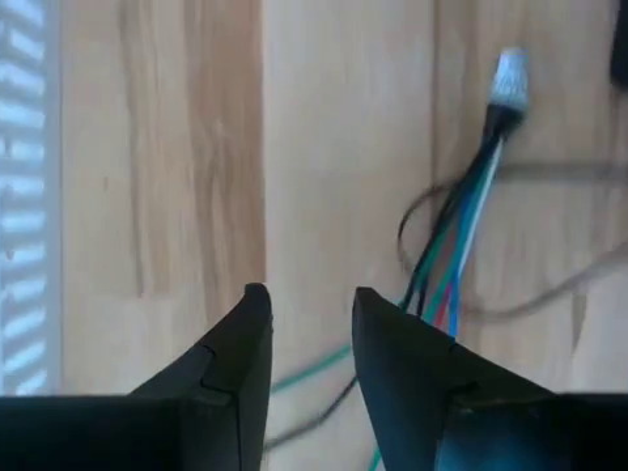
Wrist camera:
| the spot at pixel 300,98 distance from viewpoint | 181 mm |
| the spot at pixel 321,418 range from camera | 190 mm |
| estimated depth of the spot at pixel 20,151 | 161 mm |
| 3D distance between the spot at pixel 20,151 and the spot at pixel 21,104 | 19 mm |
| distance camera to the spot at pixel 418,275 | 184 mm |
